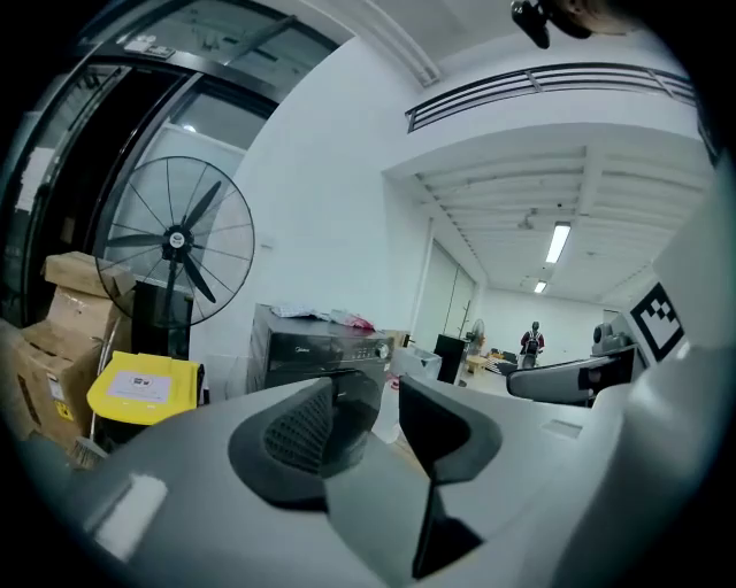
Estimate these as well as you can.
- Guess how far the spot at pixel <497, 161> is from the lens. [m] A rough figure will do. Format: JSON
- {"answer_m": 1.18}
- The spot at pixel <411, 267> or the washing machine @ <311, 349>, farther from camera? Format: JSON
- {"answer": "spot at pixel <411, 267>"}
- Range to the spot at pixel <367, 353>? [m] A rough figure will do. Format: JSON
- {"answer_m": 0.70}
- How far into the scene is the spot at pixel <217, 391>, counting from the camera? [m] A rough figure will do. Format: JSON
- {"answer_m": 0.78}
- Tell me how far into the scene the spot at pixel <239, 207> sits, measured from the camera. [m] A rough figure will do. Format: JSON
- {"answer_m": 0.70}
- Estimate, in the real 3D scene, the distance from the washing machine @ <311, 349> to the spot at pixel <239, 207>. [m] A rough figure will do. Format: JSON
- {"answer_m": 0.78}
